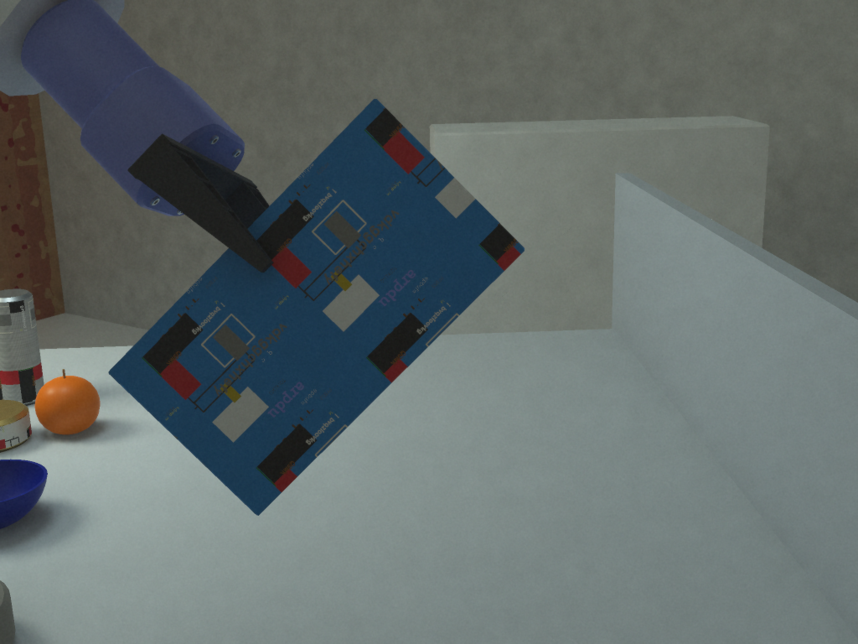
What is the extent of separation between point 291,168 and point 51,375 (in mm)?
2328

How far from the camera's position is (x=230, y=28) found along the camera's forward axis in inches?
142.51

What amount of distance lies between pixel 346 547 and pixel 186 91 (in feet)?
1.653

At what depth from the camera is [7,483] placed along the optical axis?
3.254 ft

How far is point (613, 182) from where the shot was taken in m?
1.877

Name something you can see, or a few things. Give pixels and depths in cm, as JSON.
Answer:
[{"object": "box", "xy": [317, 309], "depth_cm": 46.6}]

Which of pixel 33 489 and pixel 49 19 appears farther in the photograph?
pixel 33 489

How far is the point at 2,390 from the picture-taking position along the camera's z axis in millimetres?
1243

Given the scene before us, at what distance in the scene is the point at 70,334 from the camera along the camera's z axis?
421.6 centimetres

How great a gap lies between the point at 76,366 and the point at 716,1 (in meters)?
1.950

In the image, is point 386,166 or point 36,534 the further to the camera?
point 36,534

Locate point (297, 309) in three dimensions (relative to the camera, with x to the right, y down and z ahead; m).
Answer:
(-0.058, -0.006, 0.466)

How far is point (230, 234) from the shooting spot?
45.1 centimetres

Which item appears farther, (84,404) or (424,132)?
(424,132)

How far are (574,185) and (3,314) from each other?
1030 mm

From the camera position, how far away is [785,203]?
2.683 m

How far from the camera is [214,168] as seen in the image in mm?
500

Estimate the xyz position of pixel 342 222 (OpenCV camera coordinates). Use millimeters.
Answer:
(-38, -44, 462)
